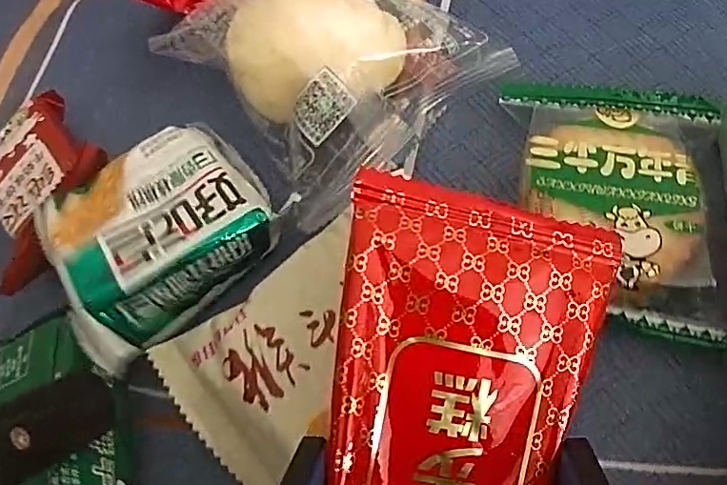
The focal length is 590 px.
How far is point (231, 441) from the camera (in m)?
0.14
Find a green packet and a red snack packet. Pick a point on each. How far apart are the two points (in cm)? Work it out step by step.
Green packet: at (625, 160), depth ≈ 14.0 cm
Red snack packet: at (472, 302), depth ≈ 11.3 cm
Difference in the image plane ≈ 5.4 cm
Depth difference = 14.0 - 11.3 = 2.7 cm
Total distance = √(difference in the image plane² + depth difference²) = √(5.4² + 2.7²) = 6.0 cm
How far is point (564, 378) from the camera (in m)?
0.11
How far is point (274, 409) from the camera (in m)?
0.13
